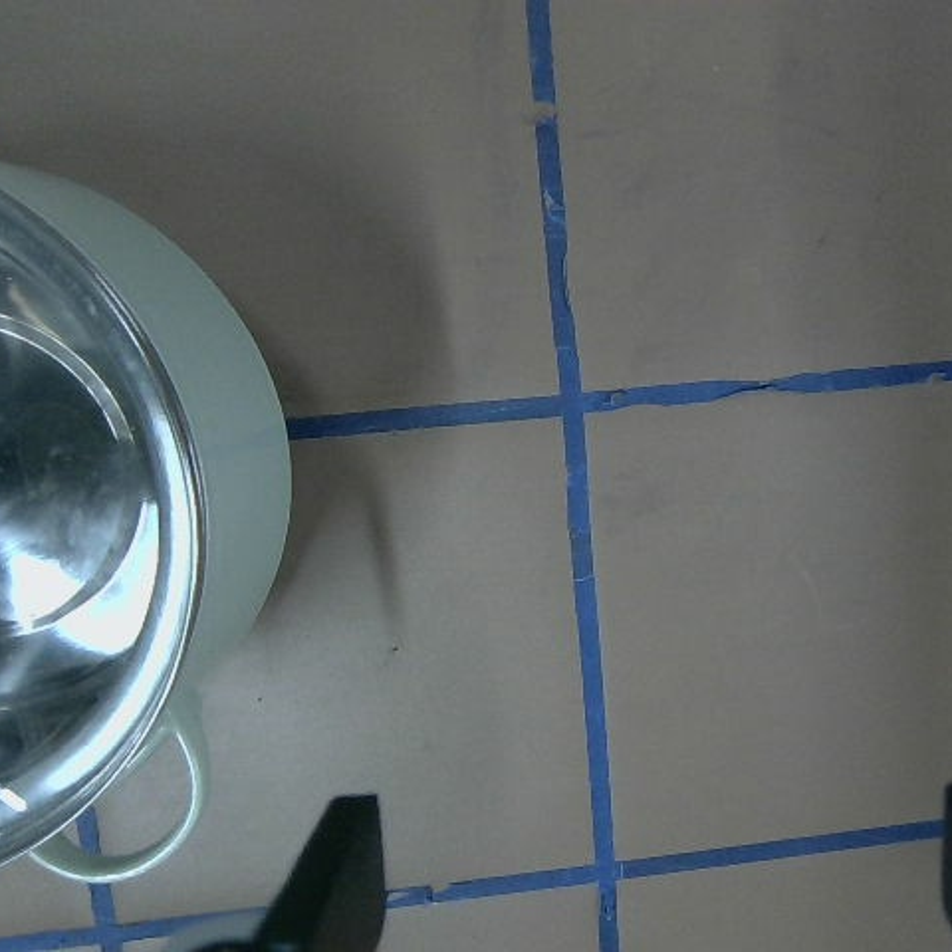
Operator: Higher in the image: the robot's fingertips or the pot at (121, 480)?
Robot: The pot at (121, 480) is higher in the image.
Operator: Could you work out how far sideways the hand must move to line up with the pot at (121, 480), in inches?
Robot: From here, 8.0 inches left.
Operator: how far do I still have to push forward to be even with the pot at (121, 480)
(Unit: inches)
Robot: 8.6 inches or so.
